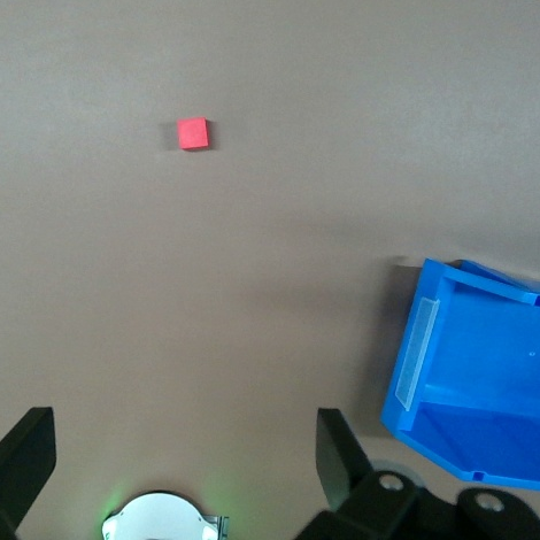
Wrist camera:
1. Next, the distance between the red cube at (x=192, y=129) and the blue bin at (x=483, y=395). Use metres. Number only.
0.57
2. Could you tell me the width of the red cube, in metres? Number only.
0.04
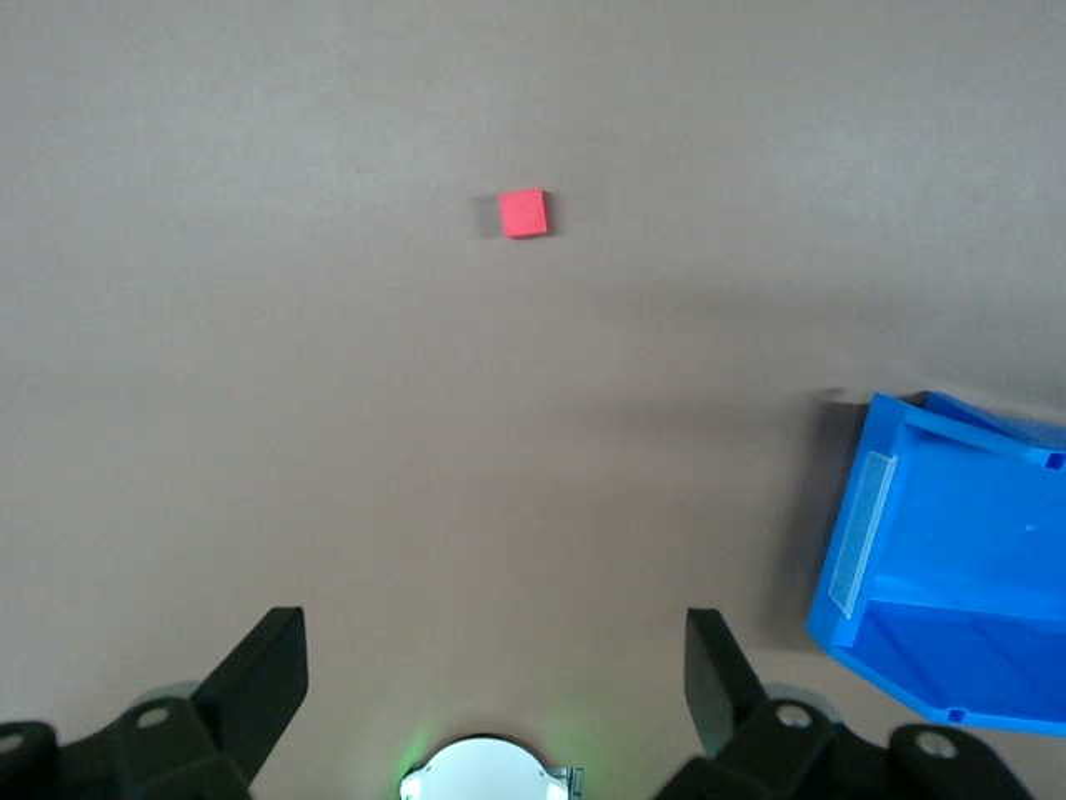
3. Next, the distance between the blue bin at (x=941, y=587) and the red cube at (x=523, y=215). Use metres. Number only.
0.55
